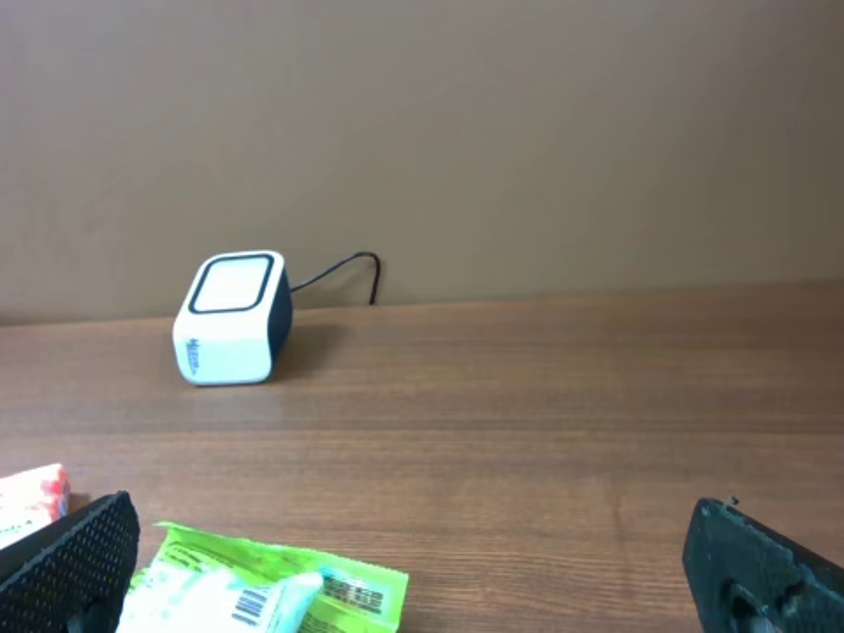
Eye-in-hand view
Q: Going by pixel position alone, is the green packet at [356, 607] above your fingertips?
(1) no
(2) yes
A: 1
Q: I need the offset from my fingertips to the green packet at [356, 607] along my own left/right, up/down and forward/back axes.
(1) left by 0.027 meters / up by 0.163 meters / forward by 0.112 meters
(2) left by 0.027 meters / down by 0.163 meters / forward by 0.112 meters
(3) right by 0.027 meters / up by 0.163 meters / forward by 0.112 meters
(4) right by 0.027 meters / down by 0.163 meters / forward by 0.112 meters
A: 2
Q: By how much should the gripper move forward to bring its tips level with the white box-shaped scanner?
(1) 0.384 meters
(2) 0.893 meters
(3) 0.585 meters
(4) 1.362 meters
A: 1
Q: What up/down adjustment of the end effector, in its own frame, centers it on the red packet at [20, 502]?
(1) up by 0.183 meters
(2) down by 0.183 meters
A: 2
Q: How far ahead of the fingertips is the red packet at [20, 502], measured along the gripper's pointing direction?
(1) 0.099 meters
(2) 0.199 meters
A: 2
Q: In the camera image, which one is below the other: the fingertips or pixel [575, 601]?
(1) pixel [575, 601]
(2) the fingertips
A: 1
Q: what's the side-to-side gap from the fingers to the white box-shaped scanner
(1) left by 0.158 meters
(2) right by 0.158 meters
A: 1
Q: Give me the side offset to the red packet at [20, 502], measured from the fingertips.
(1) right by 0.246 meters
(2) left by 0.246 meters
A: 2
